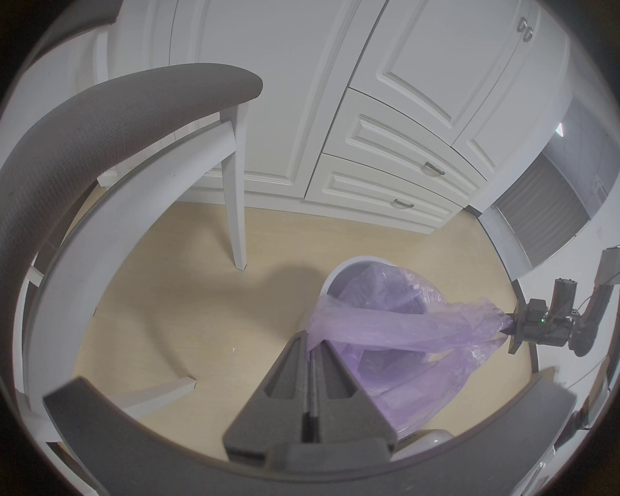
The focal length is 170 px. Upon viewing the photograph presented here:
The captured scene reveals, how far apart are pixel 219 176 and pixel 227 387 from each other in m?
0.57

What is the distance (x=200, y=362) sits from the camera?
0.30m

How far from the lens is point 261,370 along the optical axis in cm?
33.4

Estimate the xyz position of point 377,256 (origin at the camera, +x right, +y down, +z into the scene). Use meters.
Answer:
(0.275, 0.029, 0.647)

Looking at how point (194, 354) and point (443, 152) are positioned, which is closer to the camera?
point (194, 354)

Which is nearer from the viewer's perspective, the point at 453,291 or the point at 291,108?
the point at 291,108

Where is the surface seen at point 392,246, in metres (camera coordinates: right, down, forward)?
(0.375, -0.011, 0.710)

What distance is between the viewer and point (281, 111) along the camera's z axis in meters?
0.32

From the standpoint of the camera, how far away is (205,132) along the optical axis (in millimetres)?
124

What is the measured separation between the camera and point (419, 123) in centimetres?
34.5

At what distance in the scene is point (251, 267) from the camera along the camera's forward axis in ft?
1.55

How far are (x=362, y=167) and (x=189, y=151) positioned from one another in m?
0.48

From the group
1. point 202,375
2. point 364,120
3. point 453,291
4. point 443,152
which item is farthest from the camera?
point 453,291

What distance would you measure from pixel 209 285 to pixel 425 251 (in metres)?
0.96

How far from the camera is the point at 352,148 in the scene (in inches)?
16.47

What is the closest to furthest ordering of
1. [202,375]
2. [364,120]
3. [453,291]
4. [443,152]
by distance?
[202,375] < [364,120] < [443,152] < [453,291]

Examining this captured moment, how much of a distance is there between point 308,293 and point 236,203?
325mm

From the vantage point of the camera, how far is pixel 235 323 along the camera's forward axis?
37.7 cm

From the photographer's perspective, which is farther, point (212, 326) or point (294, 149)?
point (294, 149)

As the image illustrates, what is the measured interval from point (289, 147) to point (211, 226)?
35.2 cm

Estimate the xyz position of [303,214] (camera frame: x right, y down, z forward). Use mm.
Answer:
(-24, -135, 650)

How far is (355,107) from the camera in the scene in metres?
0.32

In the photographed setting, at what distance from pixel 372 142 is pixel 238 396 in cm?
72.8
